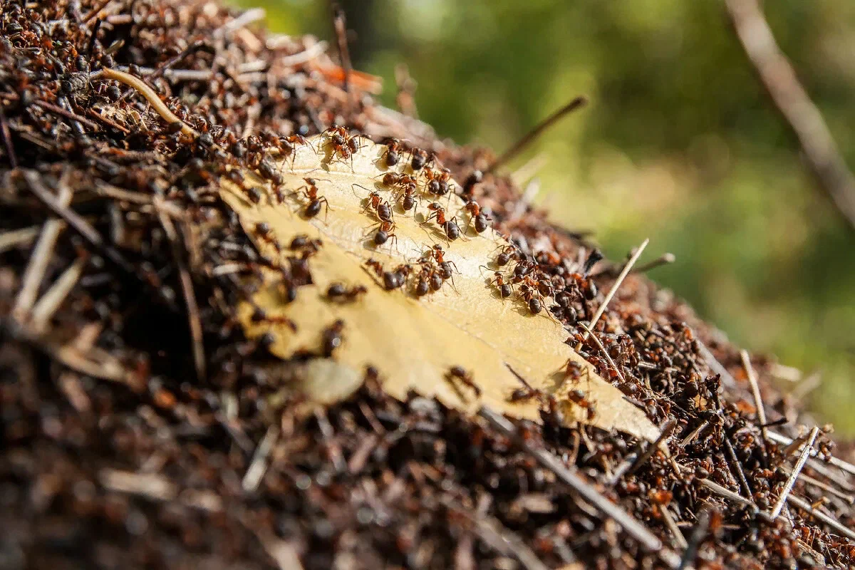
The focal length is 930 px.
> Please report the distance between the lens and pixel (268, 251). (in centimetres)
11.7 cm
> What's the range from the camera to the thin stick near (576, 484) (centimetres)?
11.4 cm
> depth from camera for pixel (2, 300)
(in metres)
0.101 m
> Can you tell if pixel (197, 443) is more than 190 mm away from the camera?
nope
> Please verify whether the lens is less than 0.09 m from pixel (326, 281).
nope
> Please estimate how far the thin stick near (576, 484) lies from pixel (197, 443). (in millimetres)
46 mm
